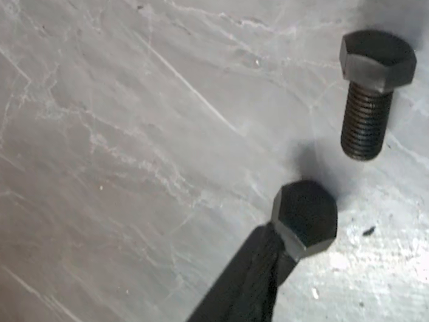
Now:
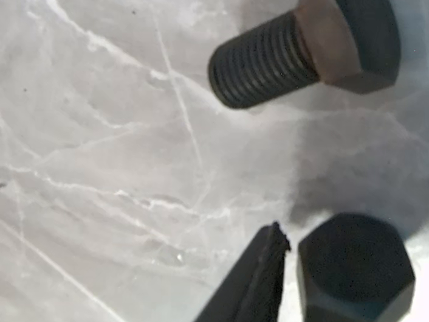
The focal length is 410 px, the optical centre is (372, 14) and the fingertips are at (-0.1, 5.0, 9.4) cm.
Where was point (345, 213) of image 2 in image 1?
[374, 30]
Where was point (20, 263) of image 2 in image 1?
[145, 64]
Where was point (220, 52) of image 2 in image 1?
out of view
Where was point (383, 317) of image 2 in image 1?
[393, 69]
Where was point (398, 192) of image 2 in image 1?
[411, 19]
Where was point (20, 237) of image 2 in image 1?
[148, 45]
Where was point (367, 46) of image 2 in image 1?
out of view
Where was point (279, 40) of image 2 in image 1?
out of view
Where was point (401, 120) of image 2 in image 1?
out of view
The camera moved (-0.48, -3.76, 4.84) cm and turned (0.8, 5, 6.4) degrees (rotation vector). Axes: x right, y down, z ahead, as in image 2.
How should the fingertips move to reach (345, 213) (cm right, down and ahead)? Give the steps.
Same point in image 1: (374, 30)
Lens distortion: small
Corrected for the turn = (374, 30) rotated by (-0.8, -5, -6.4) degrees = (340, 37)
Shift in y = 37 - 213 = -176 px
Pixels from centre = 37 - 14 = 23 px
Depth = (focal length · move down - pixels from centre · move ahead) / shift = (410 · (-3.76) - 23 · 4.84) / (-176) = (-1541.6 - 111.32) / (-176) = -1652.92 / (-176) = 9.4 cm
Right of the camera ≈ -0.6 cm
Down from the camera ≈ 4.3 cm
From the fingertips = (right, down, depth) - fingertips = (-0.6, 4.3, 9.4) - (-0.1, 5.0, 9.4) = (-0.5, -0.7, 0.0) cm
If I closed now, would that point be between the fingertips? yes
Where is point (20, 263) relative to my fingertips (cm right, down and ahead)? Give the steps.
Same point in image 1: (145, 64)
Lens distortion: small
Corrected for the turn = (145, 64) rotated by (-0.8, -5, -6.4) degrees = (103, 101)
Shift in y = 101 - 263 = -162 px
Pixels from centre = 101 - 14 = 87 px
Depth = (focal length · move down - pixels from centre · move ahead) / shift = (410 · (-3.76) - 87 · 4.84) / (-162) = (-1541.6 - 421.08) / (-162) = -1962.68 / (-162) = 12.1 cm
Right of the camera ≈ -10.4 cm
Down from the camera ≈ 6.9 cm
From the fingertips = (right, down, depth) - fingertips = (-10.4, 6.9, 12.1) - (-0.1, 5.0, 9.4) = (-10.3, 1.9, 2.7) cm
If I closed now, would that point be between the fingertips? no
